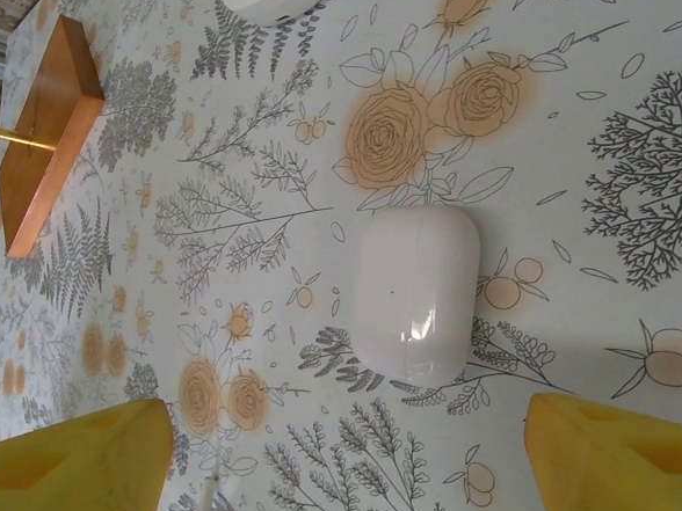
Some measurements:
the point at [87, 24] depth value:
412 mm
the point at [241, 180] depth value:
240 mm
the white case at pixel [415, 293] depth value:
142 mm
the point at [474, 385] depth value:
150 mm
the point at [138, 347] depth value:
301 mm
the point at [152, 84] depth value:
316 mm
